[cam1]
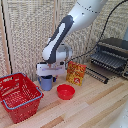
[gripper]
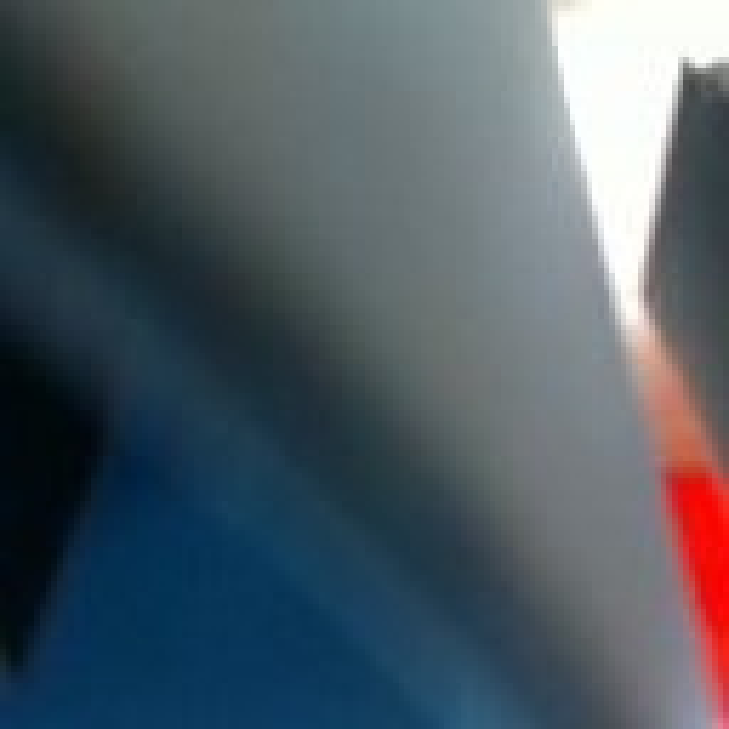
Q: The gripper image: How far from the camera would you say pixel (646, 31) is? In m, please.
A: 0.103 meters
